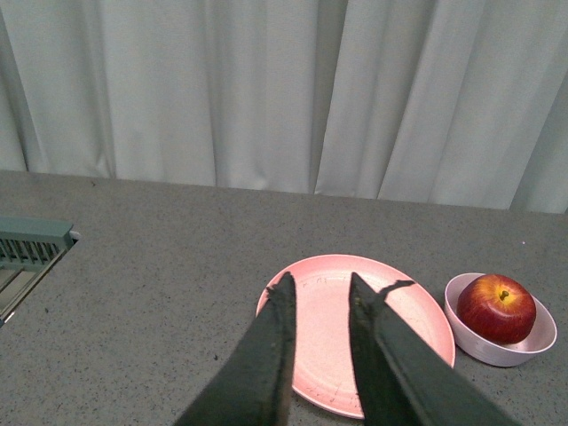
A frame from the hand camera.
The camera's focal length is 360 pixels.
How far must the end effector move forward until its tips are level with the bowl seen at <501, 355>?

Approximately 17.9cm.

How far must the end effector move forward until its tips are level with the apple seen at <495, 306>?

Approximately 21.4cm.

How far must the end effector move forward until its tips are level with the plate seen at <324, 379>?

Approximately 16.2cm.

So is the plate seen at <324, 379> left of the fingers, or right of them?

Right.

how do i move the hand so it points straight at the apple seen at <495, 306>, left/right and up/down

22.9cm right and 21.7cm down.

